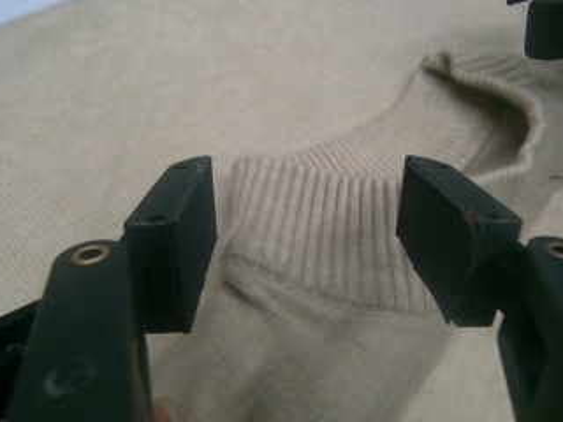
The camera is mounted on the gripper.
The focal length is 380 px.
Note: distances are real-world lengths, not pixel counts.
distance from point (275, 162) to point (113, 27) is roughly 9.6 cm
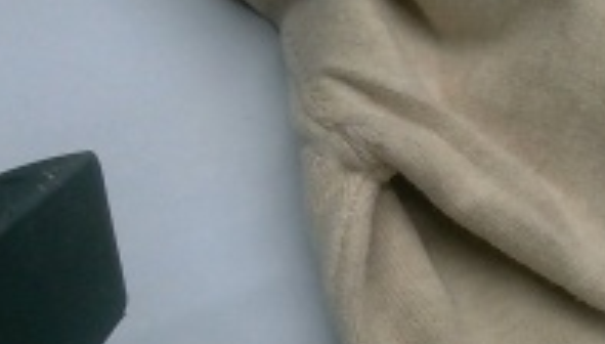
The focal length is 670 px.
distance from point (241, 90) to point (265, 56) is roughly 2.2 cm
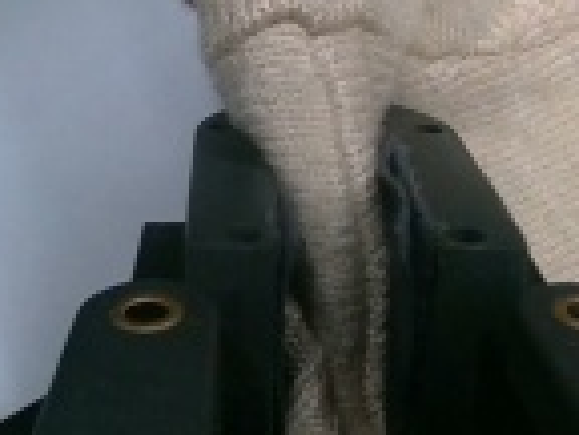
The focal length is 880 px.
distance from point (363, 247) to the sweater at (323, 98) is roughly 1.7 cm
